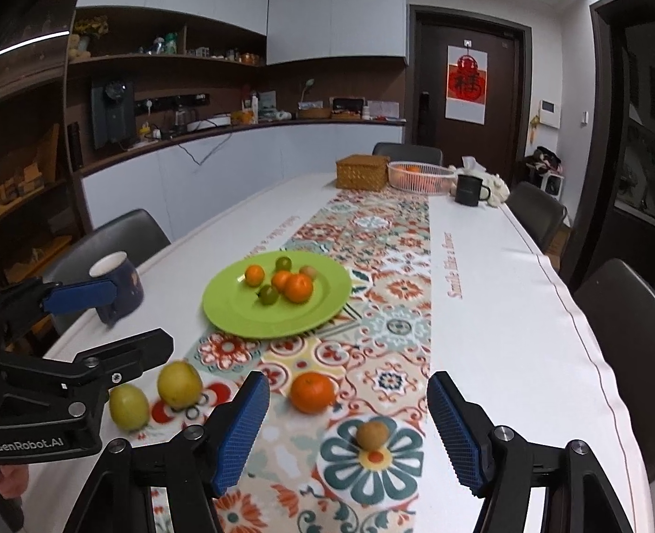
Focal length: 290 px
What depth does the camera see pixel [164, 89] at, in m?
1.30 m
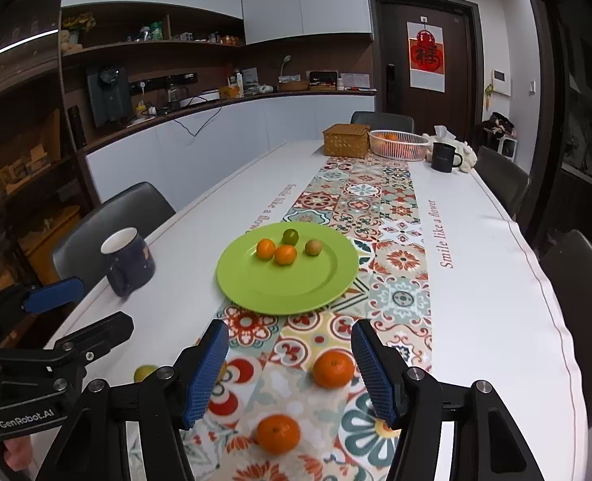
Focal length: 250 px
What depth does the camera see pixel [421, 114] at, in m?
1.89 m
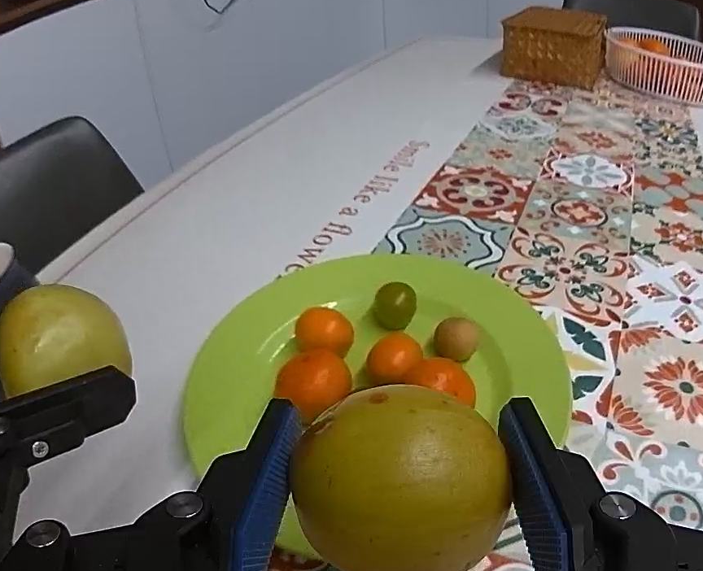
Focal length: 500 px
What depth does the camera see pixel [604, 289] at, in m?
0.34 m
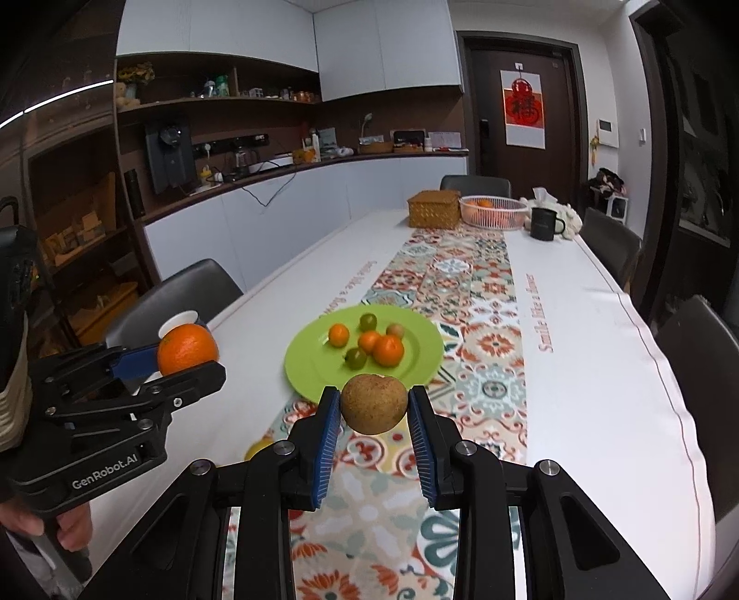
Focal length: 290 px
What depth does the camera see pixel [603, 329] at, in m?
0.38 m
